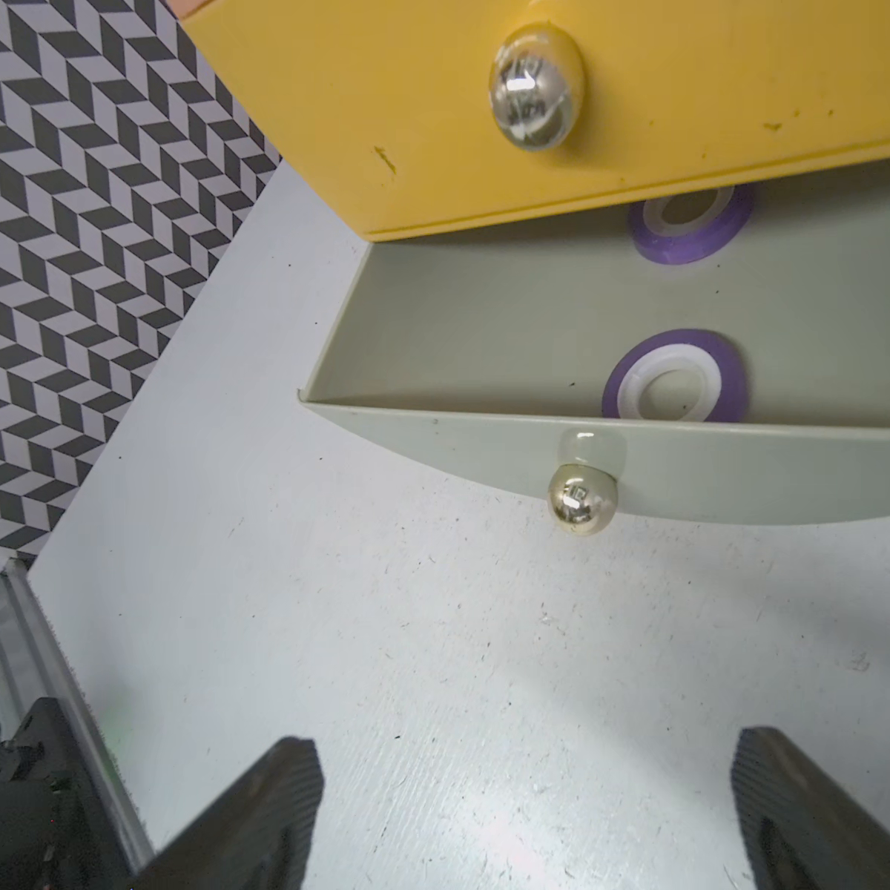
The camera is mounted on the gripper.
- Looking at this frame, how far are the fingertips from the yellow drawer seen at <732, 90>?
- 13.2 cm.
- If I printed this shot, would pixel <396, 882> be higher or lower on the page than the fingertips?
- Lower.
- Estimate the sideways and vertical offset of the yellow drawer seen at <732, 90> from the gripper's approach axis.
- Right by 4.6 cm; up by 10.6 cm.
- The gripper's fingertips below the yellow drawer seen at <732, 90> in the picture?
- Yes.
